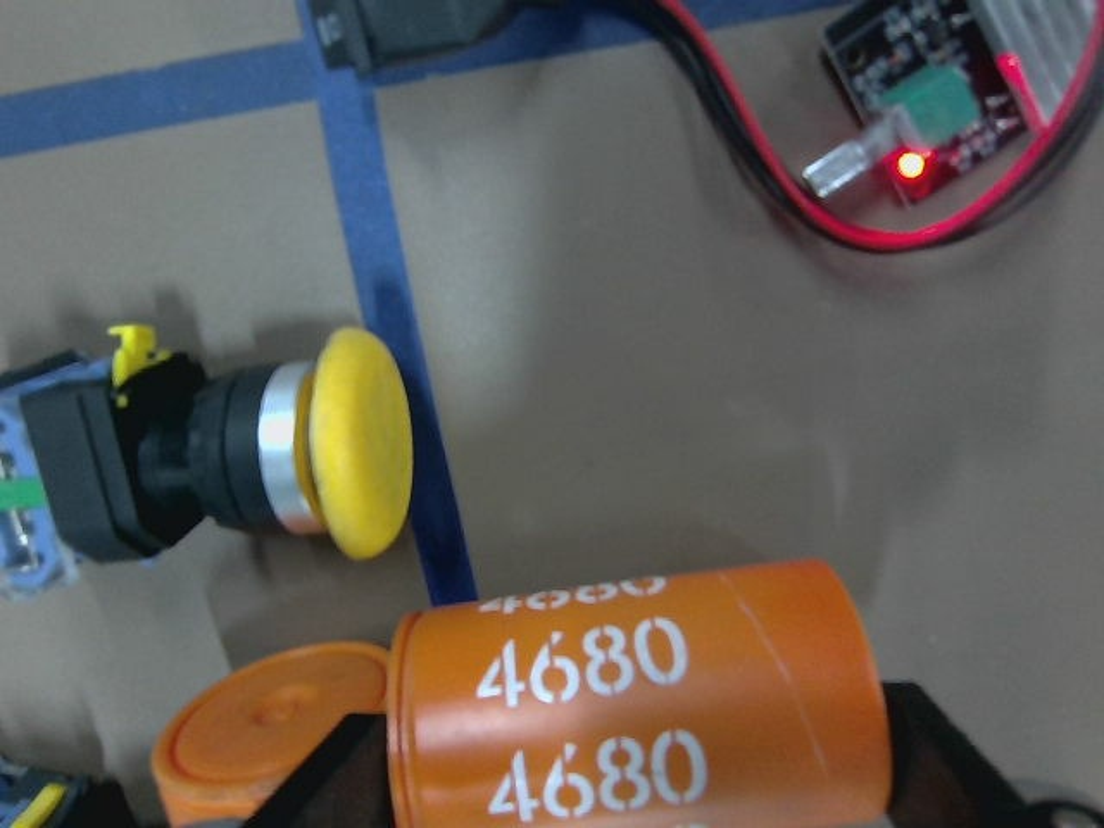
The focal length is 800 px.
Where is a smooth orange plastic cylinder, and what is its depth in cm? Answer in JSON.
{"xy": [711, 699], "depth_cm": 11.7}
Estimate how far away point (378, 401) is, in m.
0.14
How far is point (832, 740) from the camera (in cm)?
11.6
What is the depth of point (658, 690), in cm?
11.7
